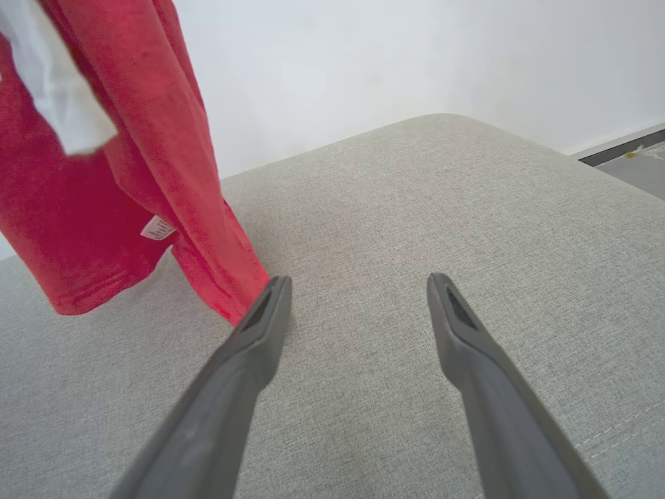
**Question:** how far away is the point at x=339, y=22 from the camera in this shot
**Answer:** about 24.6 inches

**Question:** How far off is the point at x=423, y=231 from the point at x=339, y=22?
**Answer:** about 20.5 inches

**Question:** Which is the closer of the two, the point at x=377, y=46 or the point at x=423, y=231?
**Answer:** the point at x=423, y=231

